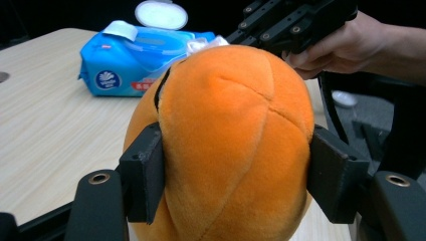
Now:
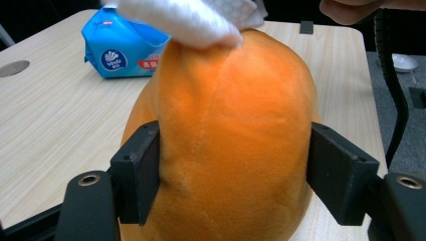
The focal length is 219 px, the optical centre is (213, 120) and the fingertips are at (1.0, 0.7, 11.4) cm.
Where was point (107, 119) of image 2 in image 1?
[100, 134]
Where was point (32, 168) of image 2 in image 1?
[23, 178]
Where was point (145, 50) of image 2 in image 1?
[139, 74]
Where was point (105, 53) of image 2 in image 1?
[101, 73]
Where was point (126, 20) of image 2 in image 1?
[123, 46]
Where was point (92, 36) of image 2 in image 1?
[91, 57]
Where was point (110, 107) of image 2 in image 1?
[102, 123]
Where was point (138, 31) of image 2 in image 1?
[135, 57]
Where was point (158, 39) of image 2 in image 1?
[153, 65]
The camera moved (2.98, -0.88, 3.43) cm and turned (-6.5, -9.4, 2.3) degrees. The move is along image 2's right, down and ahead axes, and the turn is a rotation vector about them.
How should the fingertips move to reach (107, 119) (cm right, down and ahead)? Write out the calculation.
In image 1: (100, 134)
Lens distortion: small
Corrected for the turn = (100, 134) rotated by (6.5, 9.4, -2.3) degrees = (143, 113)
Disparity in x = 143 - 107 = 36 px
Pixels from centre = 143 - 213 = -70 px
Depth = (focal length * move right - pixels from centre * move ahead) / disparity = (219 * 2.98 - (-70) * 3.43) / 36 = (652.62 - (-240.1)) / 36 = 892.72 / 36 = 24.8 cm
Right of the camera = (x - centre x) * depth / focal length = (107 - 213) * 24.8 / 219 = -12.0 cm
Down from the camera = (y - centre y) * depth / focal length = (119 - 120) * 24.8 / 219 = -0.1 cm
From the fingertips = (right, down, depth) - fingertips = (-12.0, -0.1, 24.8) - (1.0, 0.7, 11.4) = (-13.0, -0.8, 13.4) cm
Would the fingertips close on that exact spot? no
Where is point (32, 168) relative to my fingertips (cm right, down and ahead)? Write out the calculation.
In image 1: (23, 178)
Lens distortion: small
Corrected for the turn = (23, 178) rotated by (6.5, 9.4, -2.3) degrees = (83, 153)
Disparity in x = 83 - 32 = 51 px
Pixels from centre = 83 - 213 = -130 px
Depth = (focal length * move right - pixels from centre * move ahead) / disparity = (219 * 2.98 - (-130) * 3.43) / 51 = (652.62 - (-445.9)) / 51 = 1098.52 / 51 = 21.5 cm
Right of the camera ≈ -17.9 cm
Down from the camera ≈ 4.7 cm
From the fingertips = (right, down, depth) - fingertips = (-17.9, 4.7, 21.5) - (1.0, 0.7, 11.4) = (-18.9, 4.0, 10.1) cm
Would the fingertips close on that exact spot? no
